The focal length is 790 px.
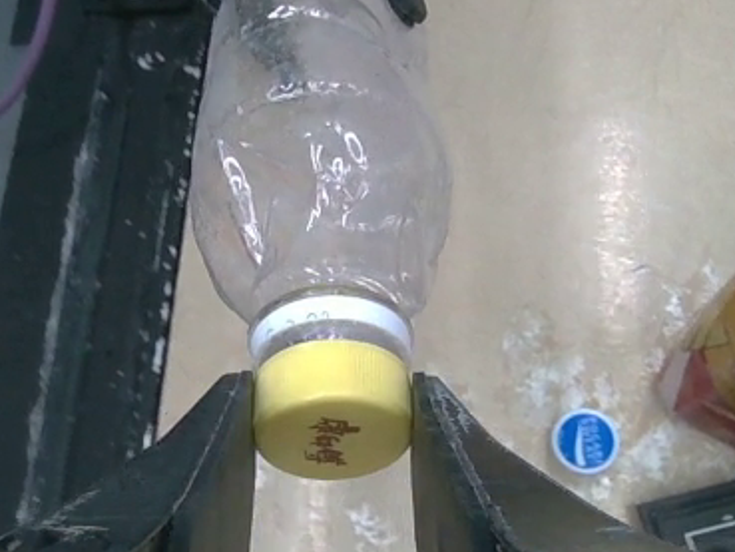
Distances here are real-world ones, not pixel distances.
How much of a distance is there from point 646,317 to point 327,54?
0.840 feet

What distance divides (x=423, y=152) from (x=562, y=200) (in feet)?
0.81

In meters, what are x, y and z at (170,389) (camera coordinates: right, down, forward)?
(-0.102, 0.059, 0.401)

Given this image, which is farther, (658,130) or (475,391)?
(658,130)

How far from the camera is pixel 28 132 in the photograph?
0.46m

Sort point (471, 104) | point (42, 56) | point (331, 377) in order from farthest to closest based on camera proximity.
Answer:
point (42, 56) > point (471, 104) > point (331, 377)

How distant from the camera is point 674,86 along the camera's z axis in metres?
0.41

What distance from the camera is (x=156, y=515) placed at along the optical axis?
78 mm

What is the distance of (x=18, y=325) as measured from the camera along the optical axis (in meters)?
0.42

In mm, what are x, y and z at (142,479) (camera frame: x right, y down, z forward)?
(-26, 24, 89)

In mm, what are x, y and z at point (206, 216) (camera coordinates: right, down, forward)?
(-34, -13, 166)

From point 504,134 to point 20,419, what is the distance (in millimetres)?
294

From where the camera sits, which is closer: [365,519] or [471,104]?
[365,519]

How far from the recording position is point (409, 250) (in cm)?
15.9

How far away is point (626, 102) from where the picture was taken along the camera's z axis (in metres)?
0.41

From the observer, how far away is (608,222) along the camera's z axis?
391 millimetres

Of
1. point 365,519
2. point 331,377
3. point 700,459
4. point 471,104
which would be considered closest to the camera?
point 365,519

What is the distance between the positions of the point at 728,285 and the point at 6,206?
0.38m

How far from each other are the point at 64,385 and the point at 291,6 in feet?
0.95

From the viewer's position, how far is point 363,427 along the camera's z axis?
0.11m

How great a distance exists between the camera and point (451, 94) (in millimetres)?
426

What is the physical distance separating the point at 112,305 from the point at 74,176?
8.2 centimetres
